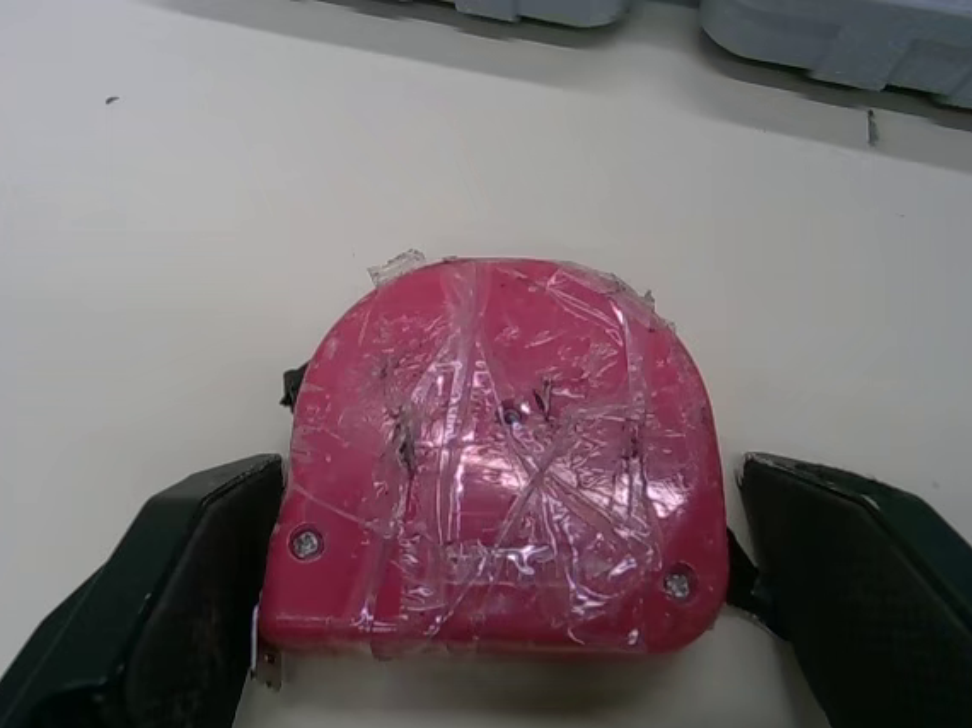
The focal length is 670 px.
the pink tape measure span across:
5 centimetres
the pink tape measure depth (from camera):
8 centimetres
